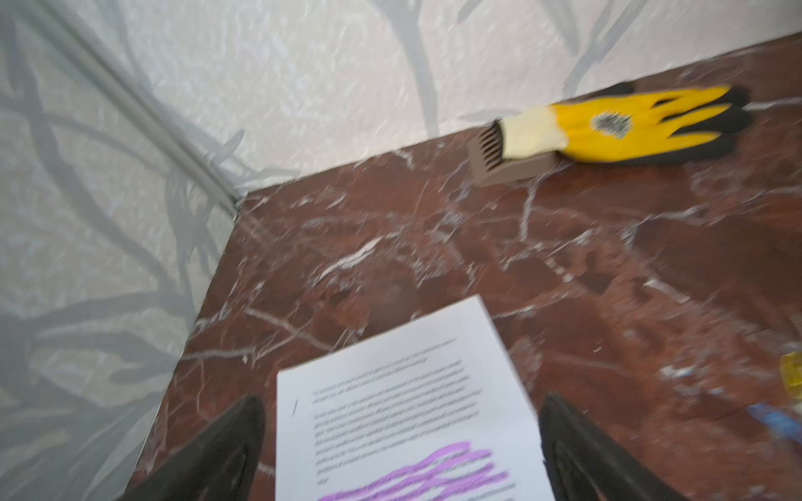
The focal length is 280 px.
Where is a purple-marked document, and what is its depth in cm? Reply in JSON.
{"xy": [407, 420], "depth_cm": 23.3}
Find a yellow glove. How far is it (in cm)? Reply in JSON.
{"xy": [675, 126], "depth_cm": 29.2}
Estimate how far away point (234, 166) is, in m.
0.494
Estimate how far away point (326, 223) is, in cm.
40.2
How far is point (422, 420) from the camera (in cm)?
23.0
